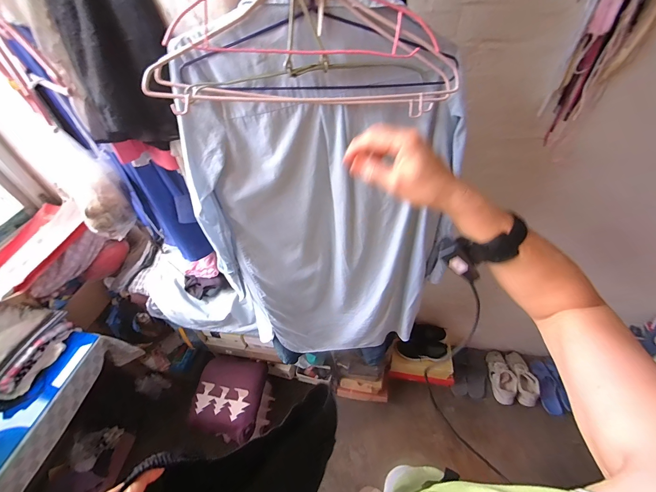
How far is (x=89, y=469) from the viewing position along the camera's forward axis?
1.127 m

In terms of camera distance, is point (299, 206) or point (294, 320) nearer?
point (299, 206)

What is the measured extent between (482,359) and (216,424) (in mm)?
1353

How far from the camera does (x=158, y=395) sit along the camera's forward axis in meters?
1.500

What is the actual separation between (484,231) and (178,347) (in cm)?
154.6

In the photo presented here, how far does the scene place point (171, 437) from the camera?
1.504 meters

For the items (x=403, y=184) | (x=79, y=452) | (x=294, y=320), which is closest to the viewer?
(x=403, y=184)

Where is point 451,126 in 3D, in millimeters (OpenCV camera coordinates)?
(218, -210, 508)

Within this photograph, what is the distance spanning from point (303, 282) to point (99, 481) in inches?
49.47

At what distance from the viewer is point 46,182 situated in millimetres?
1174

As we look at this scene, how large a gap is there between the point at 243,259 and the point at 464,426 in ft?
4.449

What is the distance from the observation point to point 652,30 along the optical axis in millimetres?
593

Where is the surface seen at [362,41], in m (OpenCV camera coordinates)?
(0.050, -0.297, 0.417)

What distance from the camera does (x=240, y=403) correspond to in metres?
1.202

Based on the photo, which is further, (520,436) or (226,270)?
(520,436)

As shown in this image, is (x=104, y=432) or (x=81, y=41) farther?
(x=104, y=432)

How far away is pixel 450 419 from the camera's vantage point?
1394mm

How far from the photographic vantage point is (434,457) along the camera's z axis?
1.297 m

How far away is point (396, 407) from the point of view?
141.1cm

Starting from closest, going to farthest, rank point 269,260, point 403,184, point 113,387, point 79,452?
point 403,184 < point 269,260 < point 79,452 < point 113,387

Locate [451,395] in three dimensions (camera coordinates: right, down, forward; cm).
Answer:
(62.6, 75.5, 145.2)

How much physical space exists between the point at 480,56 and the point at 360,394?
54.21 inches

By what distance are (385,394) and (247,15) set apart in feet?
4.838
